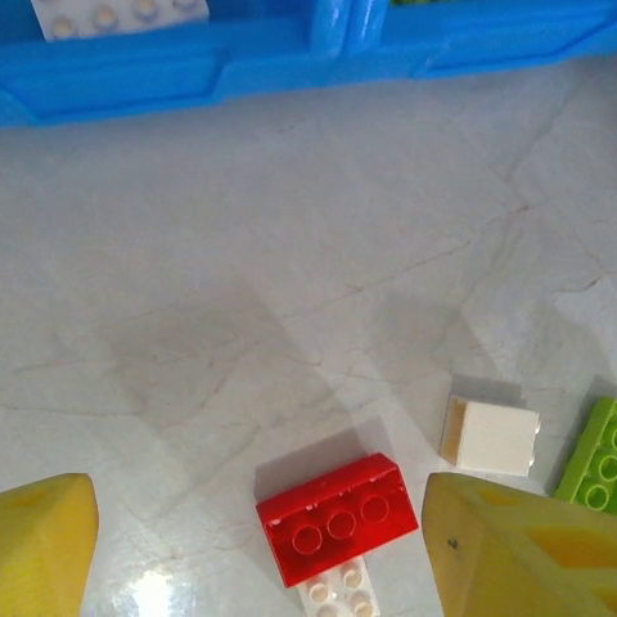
left or right from the fingertips to the cream-white lego at (x=486, y=437)	right
forward TCP travel left to the cream-white lego at (x=486, y=437)	11.5 cm
fingertips to the green brick at (x=615, y=444) along approach axis	13.0 cm
gripper lateral delta to the green brick at (x=615, y=444)	18.2 cm right
